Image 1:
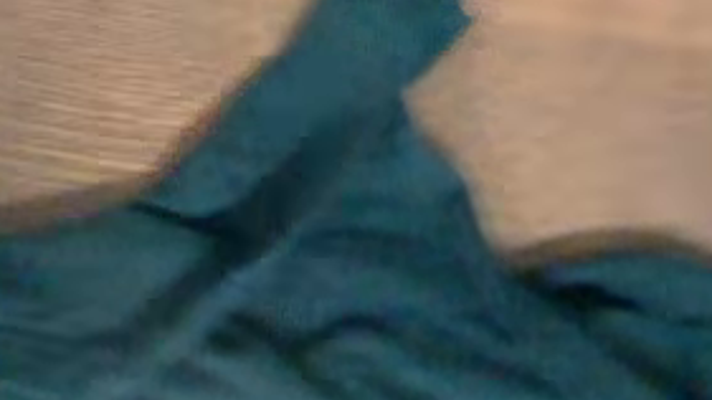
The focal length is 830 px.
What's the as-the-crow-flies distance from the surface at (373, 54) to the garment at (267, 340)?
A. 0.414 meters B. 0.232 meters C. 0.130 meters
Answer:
C.
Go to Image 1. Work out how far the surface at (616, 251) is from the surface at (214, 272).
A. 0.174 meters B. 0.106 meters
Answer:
A.
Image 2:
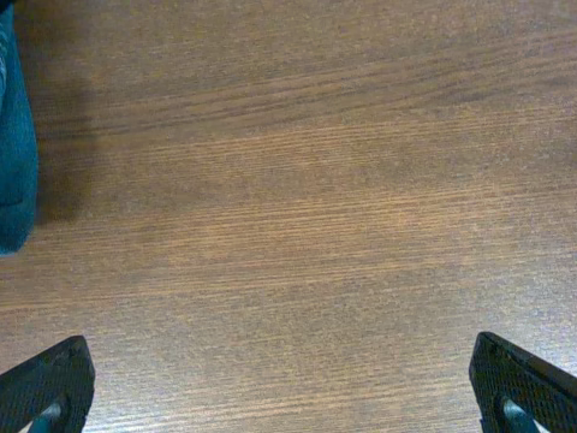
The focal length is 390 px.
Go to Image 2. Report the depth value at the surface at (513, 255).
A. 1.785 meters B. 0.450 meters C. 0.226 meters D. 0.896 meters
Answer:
C.
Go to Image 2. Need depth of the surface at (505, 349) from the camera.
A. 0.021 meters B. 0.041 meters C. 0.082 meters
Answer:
C.
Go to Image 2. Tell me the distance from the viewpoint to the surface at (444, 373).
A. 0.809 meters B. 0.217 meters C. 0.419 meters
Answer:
B.
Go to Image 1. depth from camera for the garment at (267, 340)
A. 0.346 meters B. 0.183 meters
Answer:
A.
